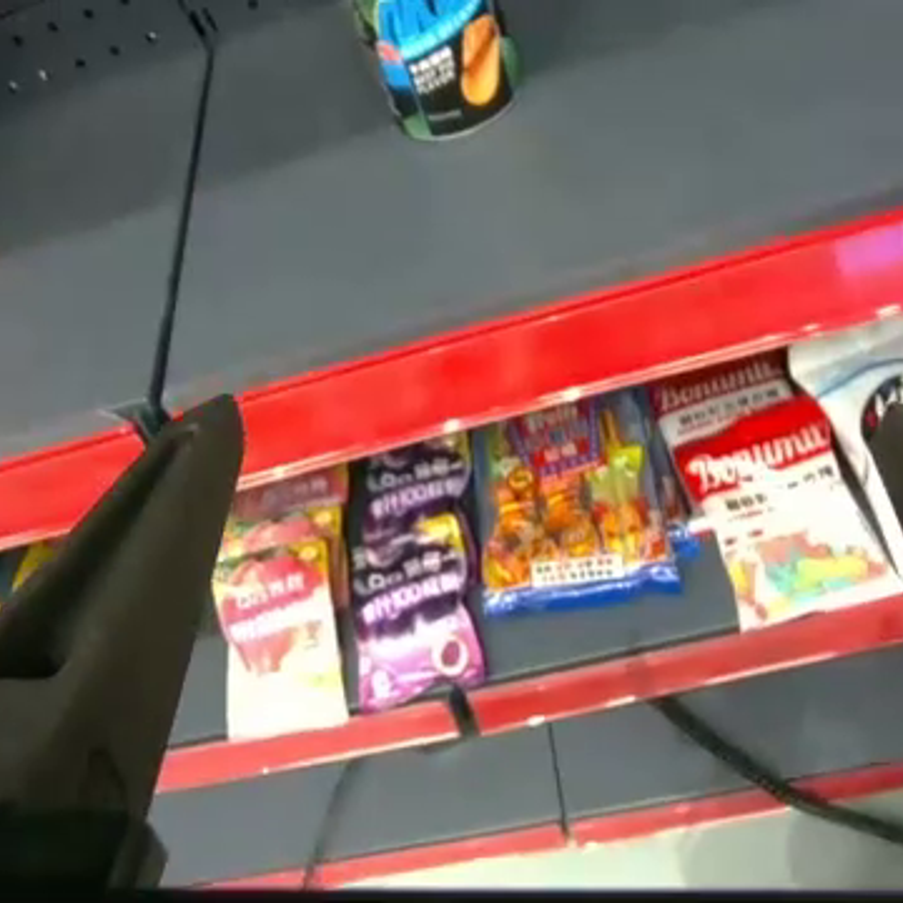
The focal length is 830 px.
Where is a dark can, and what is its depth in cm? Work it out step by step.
Position in the image: (440, 41)
Opposite edges: (379, 74), (511, 41)
Size in the image = √((511 − 379)² + (74 − 41)²) = 136 px
Real size ≈ 6.0 cm
Depth = focal length × real size / size in the image = 830 × 6.0 / 136 = 36.6 cm
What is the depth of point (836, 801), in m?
0.962
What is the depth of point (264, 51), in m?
0.480
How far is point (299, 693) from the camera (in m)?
0.712
